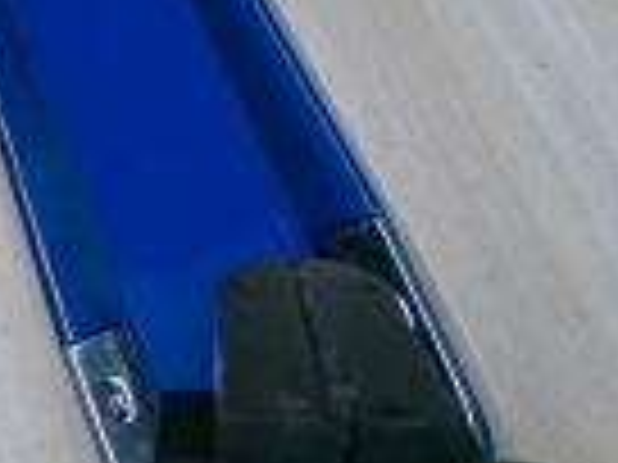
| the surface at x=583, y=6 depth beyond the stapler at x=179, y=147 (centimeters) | 2.4 |
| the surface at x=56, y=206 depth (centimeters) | 16.1 |
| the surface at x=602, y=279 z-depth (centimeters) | 16.6 |
